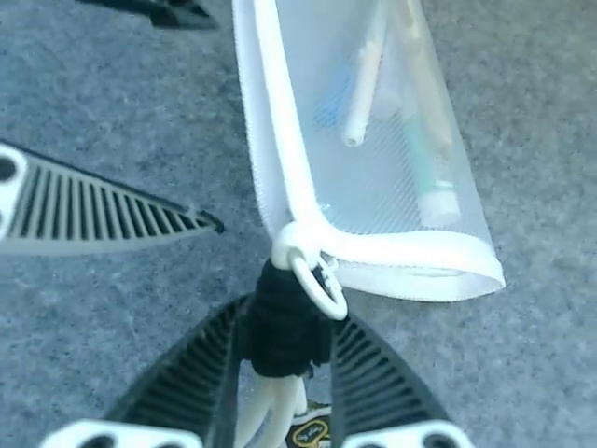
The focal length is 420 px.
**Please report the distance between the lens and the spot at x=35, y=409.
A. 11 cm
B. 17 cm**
B.

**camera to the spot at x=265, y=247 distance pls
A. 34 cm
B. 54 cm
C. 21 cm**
C.

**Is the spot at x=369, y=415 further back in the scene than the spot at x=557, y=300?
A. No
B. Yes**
A.

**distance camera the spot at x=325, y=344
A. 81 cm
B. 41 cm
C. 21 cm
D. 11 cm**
D.

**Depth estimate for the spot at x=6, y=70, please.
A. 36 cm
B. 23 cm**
B.

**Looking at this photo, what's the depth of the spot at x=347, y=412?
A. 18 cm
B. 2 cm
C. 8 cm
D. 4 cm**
C.

